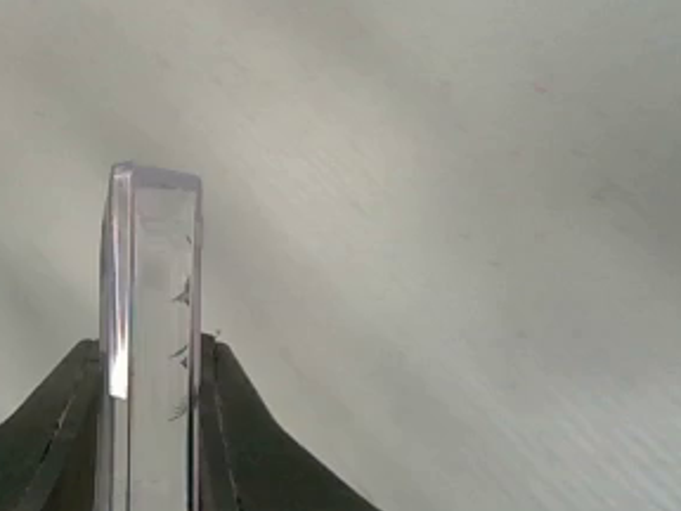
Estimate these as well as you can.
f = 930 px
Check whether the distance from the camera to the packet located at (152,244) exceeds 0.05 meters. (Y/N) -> Y
